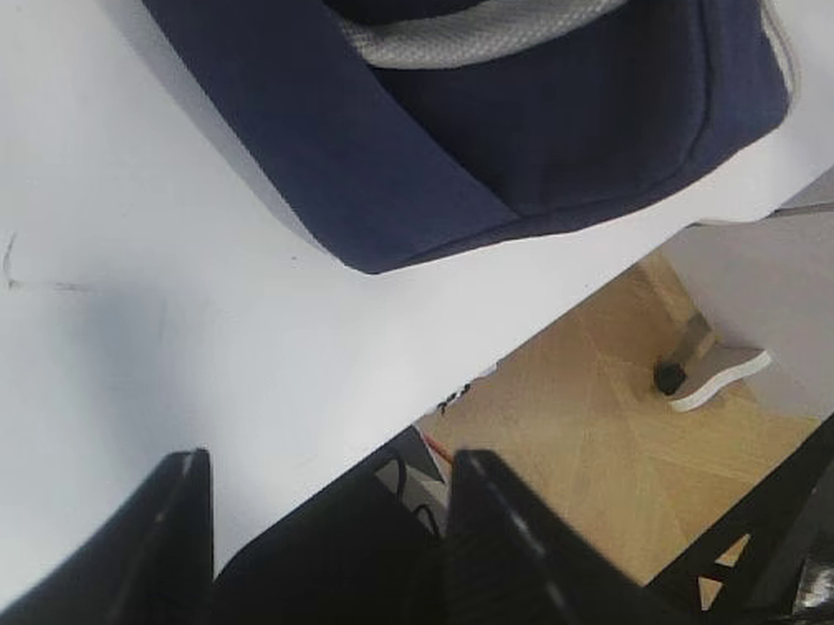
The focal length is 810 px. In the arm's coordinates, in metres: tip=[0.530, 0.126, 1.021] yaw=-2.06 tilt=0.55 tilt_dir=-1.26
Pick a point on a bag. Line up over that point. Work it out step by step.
Bag: pixel (447, 90)
Going straight down, the gripper lands at: (103, 381)
Offset right in the picture ~ 0.068 m
Offset up in the picture ~ 0.089 m
Picture right, in the arm's axes = (cos(yaw), sin(yaw)) = (cos(-2.06), sin(-2.06)) = (-0.470, -0.883)
Picture up, in the arm's axes = (-sin(yaw), cos(yaw)) = (0.883, -0.470)
Move = offset right * picture right + offset up * picture up = 0.068 * (-0.470, -0.883) + 0.089 * (0.883, -0.470) = (0.047, -0.102) m
New position = tip + move = (0.530, 0.126) + (0.047, -0.102) = (0.577, 0.024) m
Distance to move = sqrt(0.047**2 + (-0.102)**2) = 0.112 m
Lined up already (within 0.02 m)? 0.112 >= 0.02, so no
